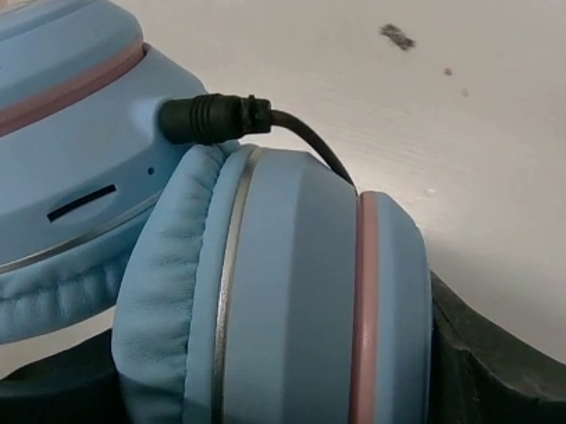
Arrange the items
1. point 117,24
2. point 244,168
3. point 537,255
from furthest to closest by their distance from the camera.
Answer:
1. point 537,255
2. point 117,24
3. point 244,168

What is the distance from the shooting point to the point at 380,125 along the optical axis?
1.318ft

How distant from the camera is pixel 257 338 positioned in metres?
0.085

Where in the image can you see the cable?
(306, 136)

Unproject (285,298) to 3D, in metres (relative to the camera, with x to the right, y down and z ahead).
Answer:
(0.001, 0.014, 0.087)

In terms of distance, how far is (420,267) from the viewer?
0.331ft

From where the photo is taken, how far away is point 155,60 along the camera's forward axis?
0.128m

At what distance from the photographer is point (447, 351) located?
85 millimetres

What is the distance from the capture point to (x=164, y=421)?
8.6cm

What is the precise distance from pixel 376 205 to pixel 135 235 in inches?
1.92

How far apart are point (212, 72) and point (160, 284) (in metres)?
0.400

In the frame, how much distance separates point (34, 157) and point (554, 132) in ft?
1.112

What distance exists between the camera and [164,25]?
493mm

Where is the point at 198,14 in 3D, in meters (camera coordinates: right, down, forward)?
(-0.073, -0.172, 0.481)

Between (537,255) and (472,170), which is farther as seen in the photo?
(472,170)

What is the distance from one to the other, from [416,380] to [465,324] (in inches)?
0.54

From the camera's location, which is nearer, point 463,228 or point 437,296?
point 437,296

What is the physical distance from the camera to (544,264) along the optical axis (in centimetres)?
34.4
